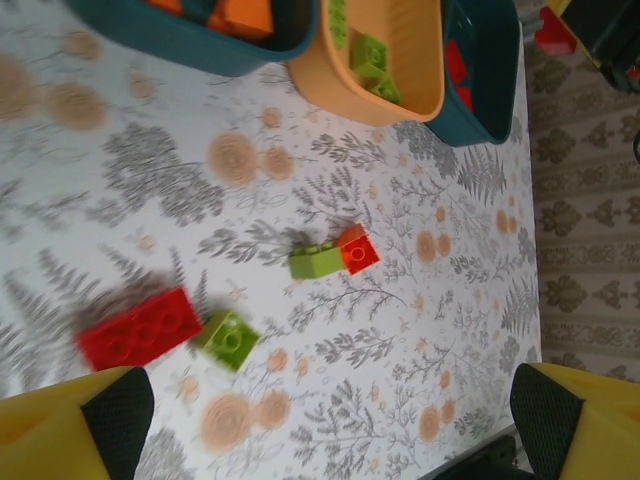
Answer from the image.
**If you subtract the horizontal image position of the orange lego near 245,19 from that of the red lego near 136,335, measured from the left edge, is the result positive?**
no

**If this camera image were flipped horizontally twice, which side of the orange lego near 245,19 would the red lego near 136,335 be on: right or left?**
left

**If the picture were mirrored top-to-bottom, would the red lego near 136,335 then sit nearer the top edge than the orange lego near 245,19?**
yes

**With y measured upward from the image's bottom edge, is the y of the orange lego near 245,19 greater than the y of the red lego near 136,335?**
yes

